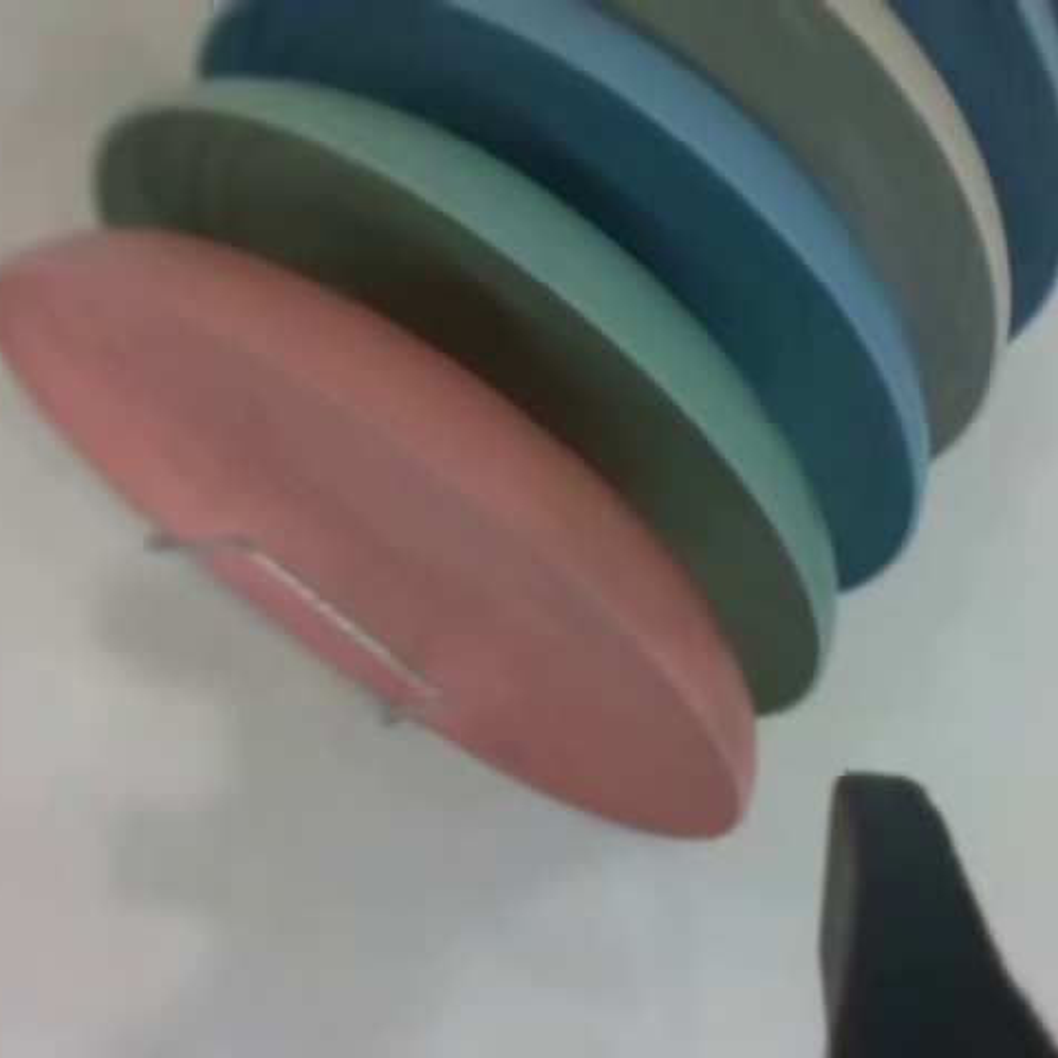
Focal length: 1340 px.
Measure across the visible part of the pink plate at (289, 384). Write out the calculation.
True span ≈ 17.3 cm
Opposite edges: (43, 249), (752, 781)
Apparent span = √((752 − 43)² + (781 − 249)²) = 886 px
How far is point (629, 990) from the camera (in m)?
0.434
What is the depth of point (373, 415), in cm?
22.6
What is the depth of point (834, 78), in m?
0.257
